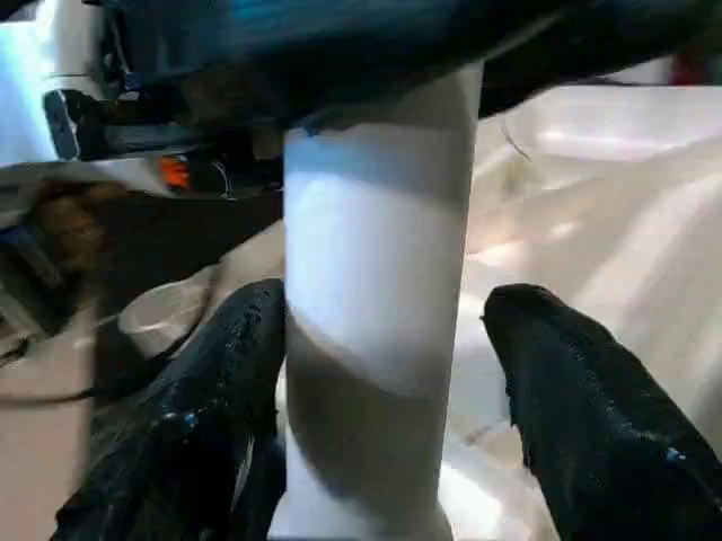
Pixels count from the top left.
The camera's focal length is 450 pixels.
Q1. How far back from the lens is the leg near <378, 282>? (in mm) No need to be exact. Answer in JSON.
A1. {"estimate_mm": 77}

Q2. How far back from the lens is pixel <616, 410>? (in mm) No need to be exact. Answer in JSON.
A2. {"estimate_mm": 64}

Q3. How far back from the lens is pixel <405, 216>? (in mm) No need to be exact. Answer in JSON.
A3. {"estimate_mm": 75}

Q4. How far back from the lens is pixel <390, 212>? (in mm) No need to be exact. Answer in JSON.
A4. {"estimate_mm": 75}

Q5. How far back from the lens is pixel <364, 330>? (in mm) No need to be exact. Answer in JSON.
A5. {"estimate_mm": 79}

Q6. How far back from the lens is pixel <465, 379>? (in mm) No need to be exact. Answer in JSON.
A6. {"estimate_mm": 267}

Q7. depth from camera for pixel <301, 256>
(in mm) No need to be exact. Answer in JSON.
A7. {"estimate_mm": 81}

